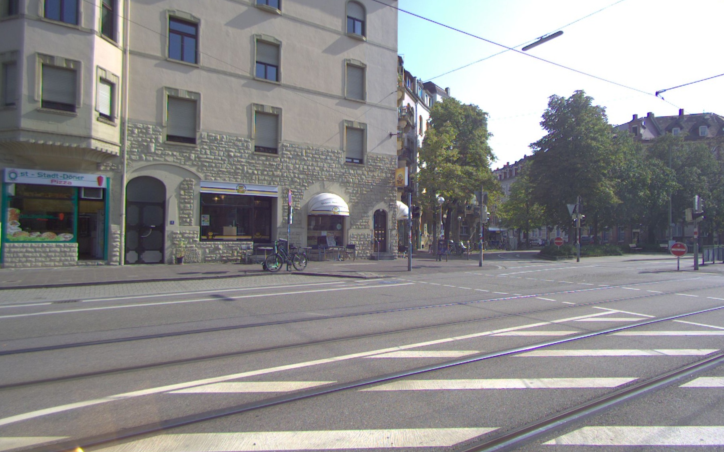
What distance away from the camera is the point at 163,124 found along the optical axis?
1720 cm

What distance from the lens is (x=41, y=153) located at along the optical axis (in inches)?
569

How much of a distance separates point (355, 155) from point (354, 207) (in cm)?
290

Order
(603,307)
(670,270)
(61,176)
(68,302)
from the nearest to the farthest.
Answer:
(603,307) < (68,302) < (61,176) < (670,270)

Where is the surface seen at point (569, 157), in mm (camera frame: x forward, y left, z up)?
(30624, -16168, 5190)

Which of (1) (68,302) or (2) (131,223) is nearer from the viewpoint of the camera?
(1) (68,302)

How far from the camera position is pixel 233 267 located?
15.6 metres

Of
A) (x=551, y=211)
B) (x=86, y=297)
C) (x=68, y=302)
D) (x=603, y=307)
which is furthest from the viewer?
(x=551, y=211)

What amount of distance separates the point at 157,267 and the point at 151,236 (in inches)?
102

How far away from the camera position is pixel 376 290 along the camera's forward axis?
34.0ft

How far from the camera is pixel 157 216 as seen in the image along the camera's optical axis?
17.1m

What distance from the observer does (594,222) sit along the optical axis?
141ft

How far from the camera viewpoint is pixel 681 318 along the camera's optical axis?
683 cm

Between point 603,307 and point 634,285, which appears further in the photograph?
point 634,285

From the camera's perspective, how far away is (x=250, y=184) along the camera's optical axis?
18.9 meters

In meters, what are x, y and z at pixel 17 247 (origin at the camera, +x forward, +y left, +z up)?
(14.43, 12.43, -0.74)

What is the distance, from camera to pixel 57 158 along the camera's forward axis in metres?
14.9

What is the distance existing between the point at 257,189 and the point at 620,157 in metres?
29.2

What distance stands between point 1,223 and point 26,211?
382 cm

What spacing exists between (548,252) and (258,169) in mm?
22219

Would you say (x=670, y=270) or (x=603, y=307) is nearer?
(x=603, y=307)

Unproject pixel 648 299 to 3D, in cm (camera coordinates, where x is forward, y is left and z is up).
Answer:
(880, -643, -159)

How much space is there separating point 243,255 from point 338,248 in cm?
507
